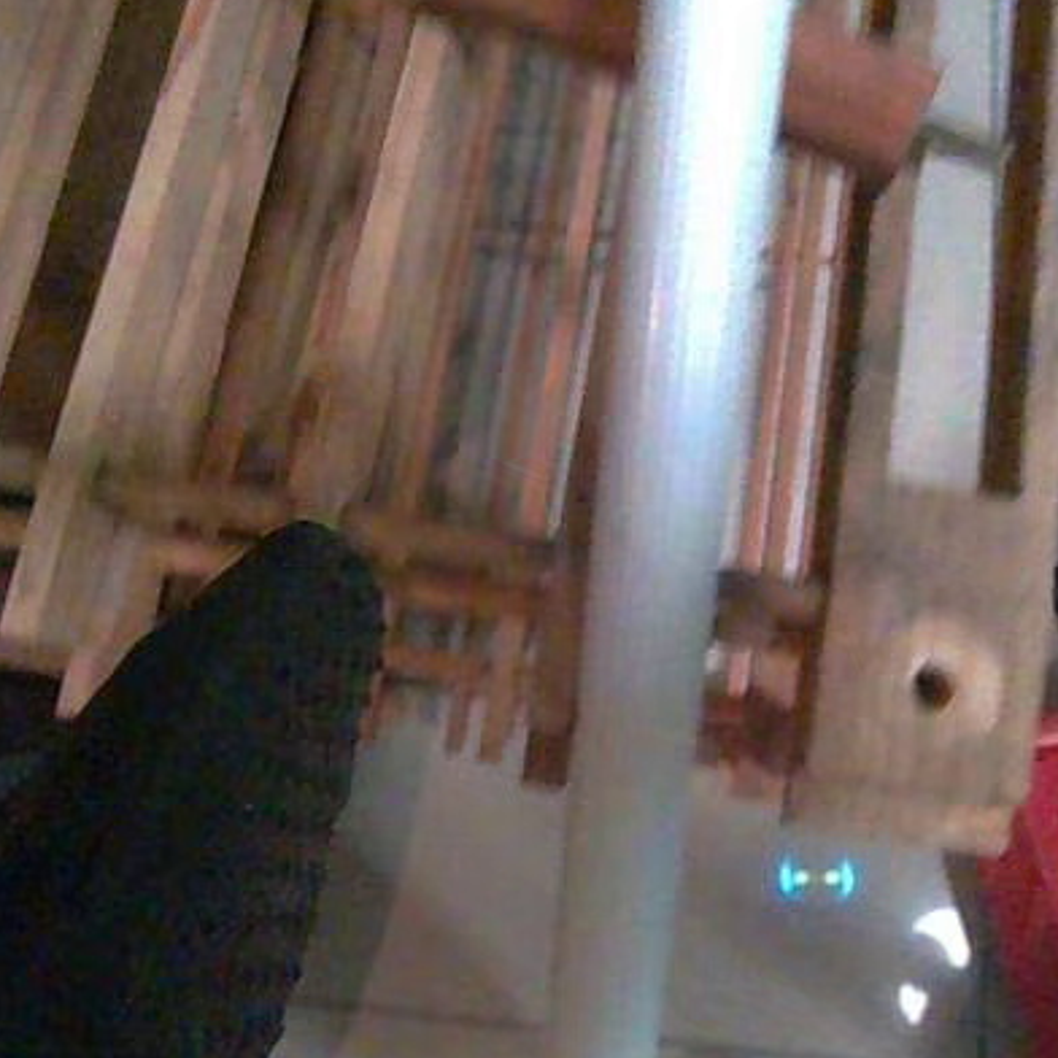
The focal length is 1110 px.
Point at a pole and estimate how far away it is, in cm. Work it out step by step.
Position in the image: (700, 260)
Endpoints: (598, 492), (726, 507)
Size in the image = sqrt((726 - 598)**2 + (507 - 492)**2) = 129 px
Real size ~ 1.8 cm
Distance from the camera = focal length * real size / size in the image = 1110 * 1.8 / 129 = 15.5 cm
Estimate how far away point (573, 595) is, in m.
0.176
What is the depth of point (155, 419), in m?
0.191
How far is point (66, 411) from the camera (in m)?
0.189
